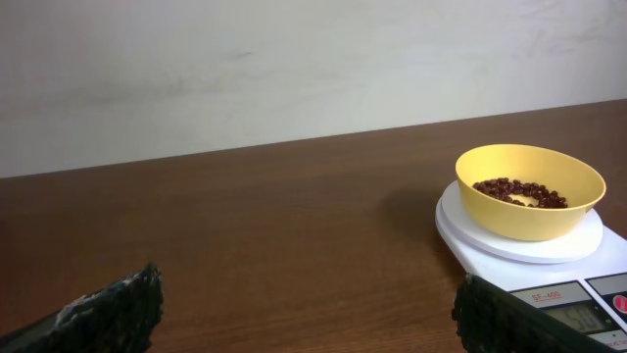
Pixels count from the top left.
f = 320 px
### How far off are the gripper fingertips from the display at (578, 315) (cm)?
26.2 cm

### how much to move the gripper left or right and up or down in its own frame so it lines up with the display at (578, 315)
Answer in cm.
20.4 cm right, 13.0 cm down

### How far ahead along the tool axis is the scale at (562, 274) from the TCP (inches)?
5.3 in

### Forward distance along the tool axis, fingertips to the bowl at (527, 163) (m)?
0.245 m

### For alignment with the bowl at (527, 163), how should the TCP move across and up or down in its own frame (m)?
0.232 m right, 0.065 m down

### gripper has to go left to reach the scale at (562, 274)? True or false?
False

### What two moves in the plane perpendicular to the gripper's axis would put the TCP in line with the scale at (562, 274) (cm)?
21.3 cm right, 12.1 cm down

